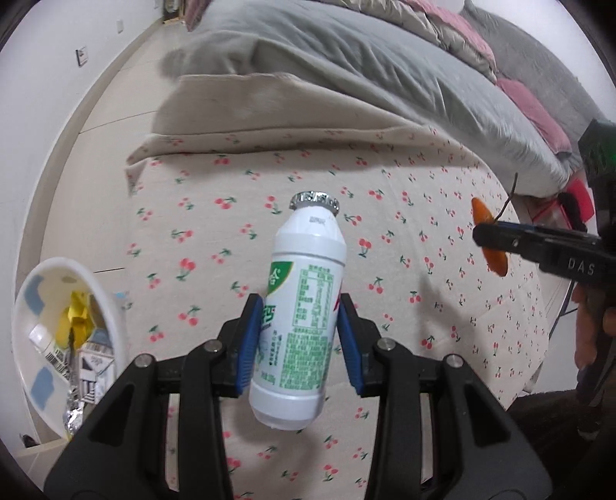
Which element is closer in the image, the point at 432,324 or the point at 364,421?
the point at 364,421

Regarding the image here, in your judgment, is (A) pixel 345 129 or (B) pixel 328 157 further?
(B) pixel 328 157

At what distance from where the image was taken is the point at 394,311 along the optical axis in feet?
0.611

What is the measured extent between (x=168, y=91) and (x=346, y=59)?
0.890 meters

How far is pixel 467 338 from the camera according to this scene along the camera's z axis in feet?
0.619

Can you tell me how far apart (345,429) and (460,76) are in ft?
2.191

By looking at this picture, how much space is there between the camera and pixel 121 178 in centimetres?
51.6

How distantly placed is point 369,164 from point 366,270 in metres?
0.128

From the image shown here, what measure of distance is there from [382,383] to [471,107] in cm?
42.3

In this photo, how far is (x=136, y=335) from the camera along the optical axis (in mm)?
133

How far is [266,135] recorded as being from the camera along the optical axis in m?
0.200

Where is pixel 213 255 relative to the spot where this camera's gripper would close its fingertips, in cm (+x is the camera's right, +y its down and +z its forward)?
(-6.4, -2.4, 4.3)

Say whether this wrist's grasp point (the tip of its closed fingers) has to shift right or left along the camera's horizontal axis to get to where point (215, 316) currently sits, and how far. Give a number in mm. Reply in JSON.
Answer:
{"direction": "left", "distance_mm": 59}

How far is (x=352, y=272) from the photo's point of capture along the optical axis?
193 mm

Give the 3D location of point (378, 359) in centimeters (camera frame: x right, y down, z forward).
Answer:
(2.8, 4.1, 7.2)

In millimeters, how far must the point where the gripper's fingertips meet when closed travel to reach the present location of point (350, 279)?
74

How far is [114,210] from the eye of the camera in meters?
0.476

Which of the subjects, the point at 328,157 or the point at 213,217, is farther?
the point at 328,157

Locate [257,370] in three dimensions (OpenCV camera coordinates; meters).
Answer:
(-0.019, 0.059, 0.096)

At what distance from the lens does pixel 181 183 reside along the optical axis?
0.623 feet

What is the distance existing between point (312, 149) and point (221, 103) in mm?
109

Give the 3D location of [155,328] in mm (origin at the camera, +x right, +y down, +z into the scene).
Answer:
(-102, 62, 139)

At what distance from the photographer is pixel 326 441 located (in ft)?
0.426

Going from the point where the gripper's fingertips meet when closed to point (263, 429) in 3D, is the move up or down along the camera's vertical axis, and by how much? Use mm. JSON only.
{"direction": "down", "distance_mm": 97}

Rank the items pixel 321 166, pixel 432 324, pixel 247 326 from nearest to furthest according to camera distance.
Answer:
1. pixel 247 326
2. pixel 432 324
3. pixel 321 166

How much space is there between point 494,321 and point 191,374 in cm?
31.6

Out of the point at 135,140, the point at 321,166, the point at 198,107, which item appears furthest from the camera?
the point at 135,140
